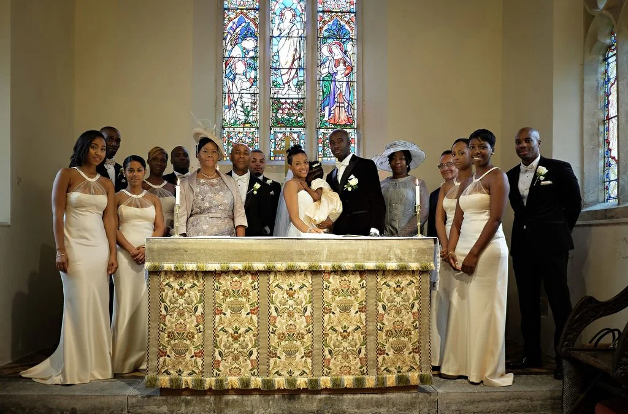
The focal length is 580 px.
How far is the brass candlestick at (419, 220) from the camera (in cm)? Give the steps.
Opposite edges: (418, 204), (419, 236)
Actual span ≈ 23.4 cm
Apparent span = √((419 - 418)² + (236 - 204)²) = 32 px
Depth = focal length · actual span / apparent span = 580 · 23.4 / 32 = 424.1 cm
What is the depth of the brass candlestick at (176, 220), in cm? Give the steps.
Opposite edges: (176, 203), (175, 236)
Actual span ≈ 23.9 cm
Apparent span = √((176 - 175)² + (236 - 203)²) = 33 px
Depth = focal length · actual span / apparent span = 580 · 23.9 / 33 = 420.1 cm
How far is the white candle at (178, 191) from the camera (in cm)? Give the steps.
Opposite edges: (178, 177), (177, 205)
Actual span ≈ 19.3 cm
Apparent span = √((178 - 177)² + (205 - 177)²) = 28 px
Depth = focal length · actual span / apparent span = 580 · 19.3 / 28 = 399.8 cm
